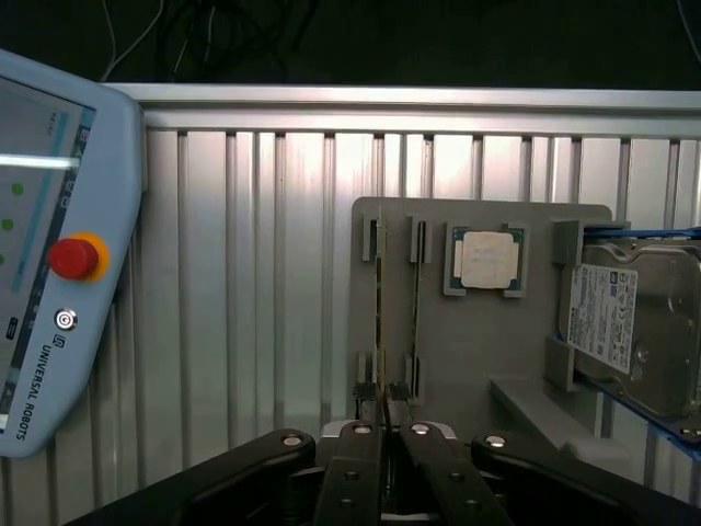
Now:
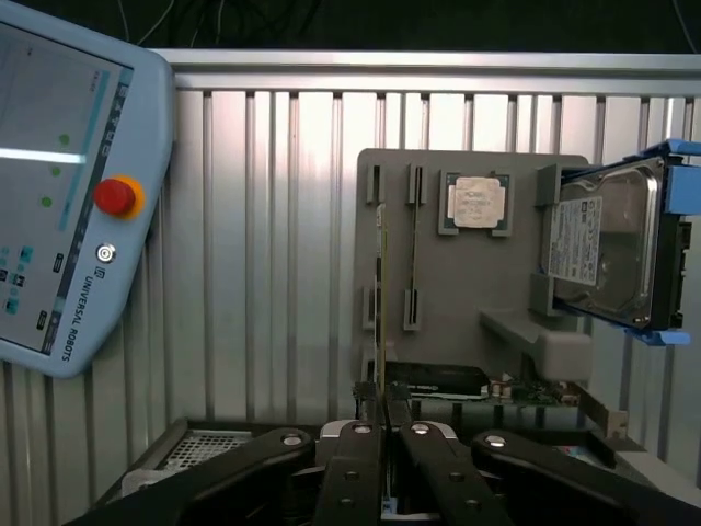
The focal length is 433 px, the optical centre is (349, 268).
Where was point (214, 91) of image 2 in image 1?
[189, 131]
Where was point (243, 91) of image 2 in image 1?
[223, 131]
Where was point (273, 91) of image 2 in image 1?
[256, 131]
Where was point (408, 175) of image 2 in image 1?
[409, 229]
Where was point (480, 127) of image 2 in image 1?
[489, 170]
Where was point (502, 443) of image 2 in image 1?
on the gripper
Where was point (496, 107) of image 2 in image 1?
[508, 149]
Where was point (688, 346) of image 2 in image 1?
out of view
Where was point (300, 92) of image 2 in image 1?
[287, 132]
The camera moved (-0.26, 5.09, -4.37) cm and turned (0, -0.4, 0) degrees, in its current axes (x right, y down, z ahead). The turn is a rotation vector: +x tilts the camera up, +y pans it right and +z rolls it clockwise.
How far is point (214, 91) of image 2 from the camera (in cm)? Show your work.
Same point in image 1: (189, 131)
Lens distortion: small
Without the rotation = (189, 131) rotated by (0, 0.4, 0) degrees = (192, 131)
Shift in y = 131 - 91 = 40 px
Pixels from centre = 131 - 268 = -137 px
Depth = (focal length * move down - pixels from centre * move ahead) / shift = (433 * 5.09 - (-137) * (-4.37)) / 40 = (2203.97 - 598.69) / 40 = 1605.28 / 40 = 40.1 cm
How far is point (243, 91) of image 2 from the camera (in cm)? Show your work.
Same point in image 1: (223, 131)
Lens distortion: small
Without the rotation = (223, 131) rotated by (0, 0.4, 0) degrees = (226, 131)
Shift in y = 131 - 91 = 40 px
Pixels from centre = 131 - 268 = -137 px
Depth = (focal length * move down - pixels from centre * move ahead) / shift = (433 * 5.09 - (-137) * (-4.37)) / 40 = (2203.97 - 598.69) / 40 = 1605.28 / 40 = 40.1 cm
